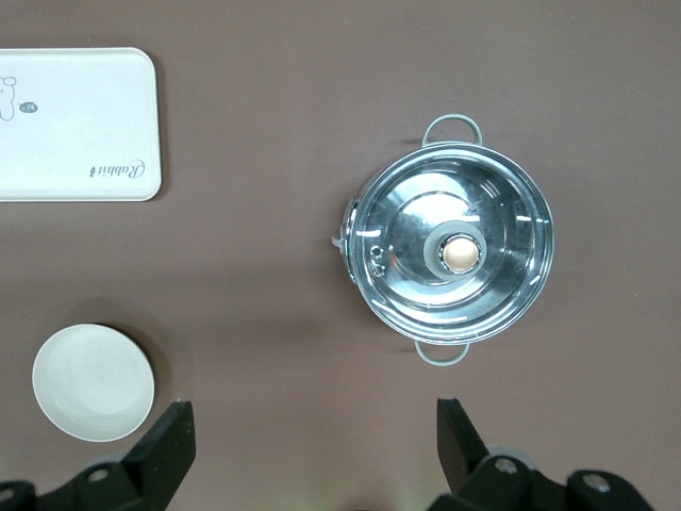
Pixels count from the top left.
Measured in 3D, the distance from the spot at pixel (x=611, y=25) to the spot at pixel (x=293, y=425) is 757 mm.
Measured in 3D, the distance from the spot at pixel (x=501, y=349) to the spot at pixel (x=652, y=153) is 357 mm.
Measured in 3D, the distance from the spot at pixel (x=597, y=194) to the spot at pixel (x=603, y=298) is 158 mm.
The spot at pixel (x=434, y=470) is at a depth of 668 mm.
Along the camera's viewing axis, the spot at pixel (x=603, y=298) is 618 mm out.
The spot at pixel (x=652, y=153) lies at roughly 587 mm from the camera.
